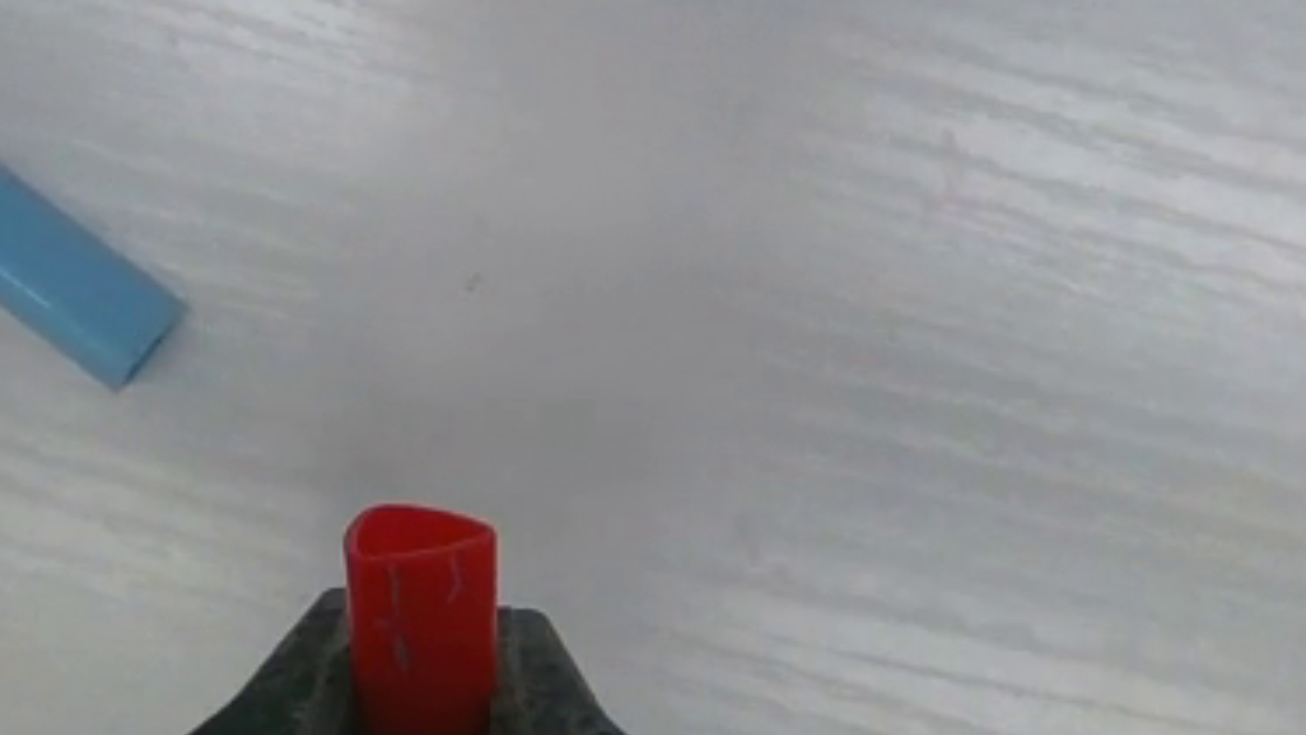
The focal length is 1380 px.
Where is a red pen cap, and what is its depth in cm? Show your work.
Position in the image: (425, 733)
Endpoints: (354, 691), (494, 685)
Apparent size = sqrt((494 - 354)**2 + (691 - 685)**2) = 140 px
Actual size ~ 1.2 cm
Distance = focal length * actual size / apparent size = 1380 * 1.2 / 140 = 11.8 cm
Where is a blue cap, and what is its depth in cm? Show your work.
Position in the image: (47, 271)
Endpoints: (11, 310), (80, 221)
Apparent size = sqrt((80 - 11)**2 + (310 - 221)**2) = 113 px
Actual size ~ 1.3 cm
Distance = focal length * actual size / apparent size = 1380 * 1.3 / 113 = 15.9 cm
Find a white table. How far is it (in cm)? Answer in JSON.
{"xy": [1045, 141], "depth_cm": 15.6}
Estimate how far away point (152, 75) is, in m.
0.155
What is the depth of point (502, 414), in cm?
16.8
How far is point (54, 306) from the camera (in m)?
0.158
